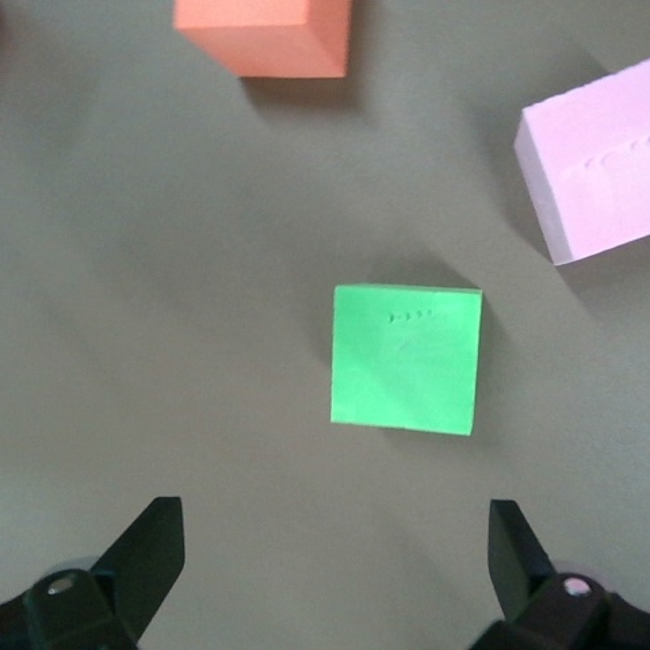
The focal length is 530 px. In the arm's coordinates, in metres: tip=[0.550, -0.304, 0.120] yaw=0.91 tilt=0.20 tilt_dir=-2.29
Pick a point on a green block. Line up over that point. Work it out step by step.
Green block: at (406, 359)
Going straight down, the gripper lands at: (395, 426)
Offset right in the picture ~ 0.014 m
Offset up in the picture ~ 0.045 m
Picture right, in the arm's axes = (cos(yaw), sin(yaw)) = (cos(0.91), sin(0.91)) = (0.614, 0.790)
Picture up, in the arm's axes = (-sin(yaw), cos(yaw)) = (-0.790, 0.614)
Move = offset right * picture right + offset up * picture up = 0.014 * (0.614, 0.790) + 0.045 * (-0.790, 0.614) = (-0.027, 0.039) m
Goal = tip + move = (0.550, -0.304) + (-0.027, 0.039) = (0.523, -0.265) m
Length of the move = sqrt((-0.027)**2 + 0.039**2) = 0.047 m
Lined up to begin with (within 0.02 m)? 0.047 >= 0.02, so no
